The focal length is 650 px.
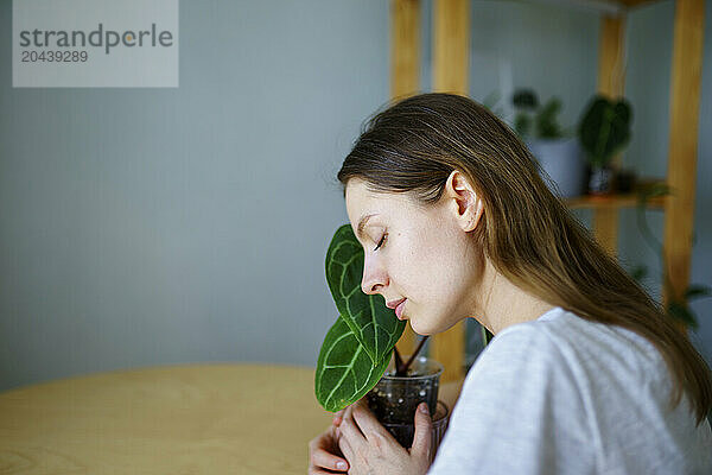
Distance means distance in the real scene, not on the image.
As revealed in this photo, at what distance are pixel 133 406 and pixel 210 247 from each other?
79cm

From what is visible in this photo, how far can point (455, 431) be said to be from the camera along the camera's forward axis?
1.86ft

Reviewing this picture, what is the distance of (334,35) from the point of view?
201 centimetres

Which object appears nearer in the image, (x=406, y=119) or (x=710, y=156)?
(x=406, y=119)

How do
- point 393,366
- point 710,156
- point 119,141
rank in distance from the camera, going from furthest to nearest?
point 710,156 > point 119,141 > point 393,366

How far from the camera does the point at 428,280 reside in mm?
776

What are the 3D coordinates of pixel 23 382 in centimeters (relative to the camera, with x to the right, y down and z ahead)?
(-91, 40, 179)

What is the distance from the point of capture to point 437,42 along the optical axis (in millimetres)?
1693

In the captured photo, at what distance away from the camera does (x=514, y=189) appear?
0.77 meters

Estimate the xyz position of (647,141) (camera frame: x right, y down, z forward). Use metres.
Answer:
(1.08, -0.36, 2.43)

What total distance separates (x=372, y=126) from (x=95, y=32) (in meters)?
1.12

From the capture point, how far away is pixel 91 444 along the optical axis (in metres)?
1.03

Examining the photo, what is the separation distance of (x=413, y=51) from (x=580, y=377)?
1599 mm

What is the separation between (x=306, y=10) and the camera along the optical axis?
1.97 m

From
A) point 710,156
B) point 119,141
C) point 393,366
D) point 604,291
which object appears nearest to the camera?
point 604,291

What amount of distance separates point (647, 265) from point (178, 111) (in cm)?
177

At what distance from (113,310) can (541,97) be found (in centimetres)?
159

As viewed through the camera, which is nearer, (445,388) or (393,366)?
(393,366)

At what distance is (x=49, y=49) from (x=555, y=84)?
5.41 ft

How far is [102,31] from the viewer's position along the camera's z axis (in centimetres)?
168

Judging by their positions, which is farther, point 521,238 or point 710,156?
point 710,156

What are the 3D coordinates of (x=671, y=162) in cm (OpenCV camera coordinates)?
(96, -23, 199)

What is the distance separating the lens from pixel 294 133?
78.1 inches
